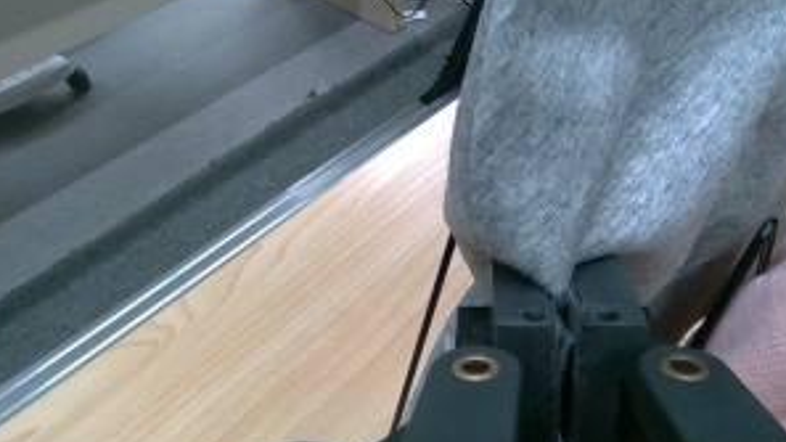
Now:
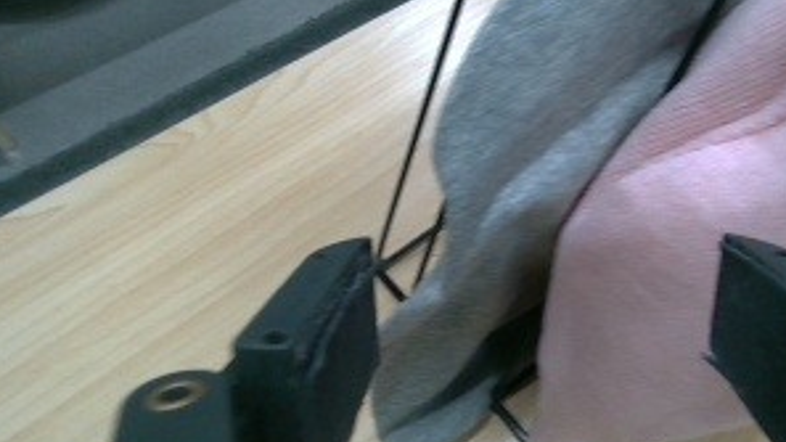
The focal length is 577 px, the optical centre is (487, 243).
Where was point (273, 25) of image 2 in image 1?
[235, 132]
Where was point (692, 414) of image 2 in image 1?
out of view
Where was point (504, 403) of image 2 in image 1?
out of view
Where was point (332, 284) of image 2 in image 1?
on the gripper
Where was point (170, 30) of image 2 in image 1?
[130, 147]
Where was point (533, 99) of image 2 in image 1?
hidden
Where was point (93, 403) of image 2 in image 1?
out of view
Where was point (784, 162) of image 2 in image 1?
out of view
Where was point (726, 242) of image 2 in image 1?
on the gripper
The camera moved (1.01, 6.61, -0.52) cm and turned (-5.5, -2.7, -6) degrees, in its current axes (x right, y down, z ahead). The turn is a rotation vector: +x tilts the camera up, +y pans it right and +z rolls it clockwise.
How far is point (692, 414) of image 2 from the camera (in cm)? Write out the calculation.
Same point in image 1: out of view, so can't triangulate
Depth ~ 15.6 cm
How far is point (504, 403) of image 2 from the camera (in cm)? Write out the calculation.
Same point in image 1: out of view, so can't triangulate
Depth ~ 26.1 cm
